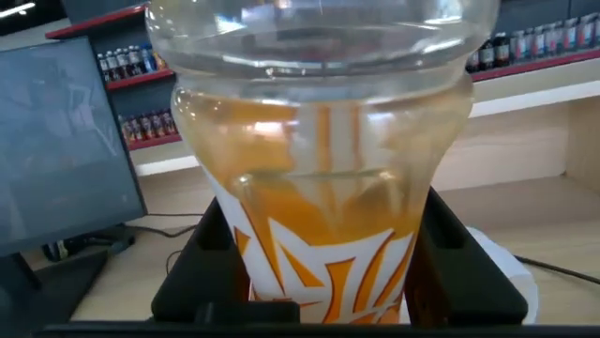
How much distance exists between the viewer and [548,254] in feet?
1.169

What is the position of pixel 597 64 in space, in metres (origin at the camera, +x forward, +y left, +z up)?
(0.424, -0.419, 0.150)

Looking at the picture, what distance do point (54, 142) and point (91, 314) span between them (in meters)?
0.248

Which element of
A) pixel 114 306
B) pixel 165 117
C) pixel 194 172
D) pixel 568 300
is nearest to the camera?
pixel 568 300

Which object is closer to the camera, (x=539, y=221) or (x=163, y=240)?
(x=539, y=221)

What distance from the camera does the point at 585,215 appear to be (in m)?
0.401

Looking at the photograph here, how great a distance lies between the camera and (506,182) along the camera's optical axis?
0.517 m

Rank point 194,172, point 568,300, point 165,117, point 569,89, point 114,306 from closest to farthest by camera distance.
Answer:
point 568,300, point 569,89, point 114,306, point 194,172, point 165,117

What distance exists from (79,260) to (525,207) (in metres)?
0.734

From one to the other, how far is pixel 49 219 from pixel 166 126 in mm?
1583

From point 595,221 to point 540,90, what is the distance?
181mm

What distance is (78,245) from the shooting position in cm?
58.0

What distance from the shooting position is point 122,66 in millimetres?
1811

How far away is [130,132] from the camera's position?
1874mm

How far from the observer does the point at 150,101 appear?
200.2 centimetres

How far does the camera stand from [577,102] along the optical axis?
43.3cm

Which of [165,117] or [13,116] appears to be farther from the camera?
[165,117]

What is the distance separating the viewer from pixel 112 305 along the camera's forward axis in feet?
1.447

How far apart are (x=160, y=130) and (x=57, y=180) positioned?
62.60 inches

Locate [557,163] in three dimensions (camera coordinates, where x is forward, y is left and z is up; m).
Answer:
(0.491, -0.421, 0.012)

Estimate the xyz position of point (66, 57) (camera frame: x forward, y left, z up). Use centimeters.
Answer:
(41.3, 31.5, 15.4)

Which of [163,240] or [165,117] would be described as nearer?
[163,240]

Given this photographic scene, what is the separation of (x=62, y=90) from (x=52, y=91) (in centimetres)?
1.3
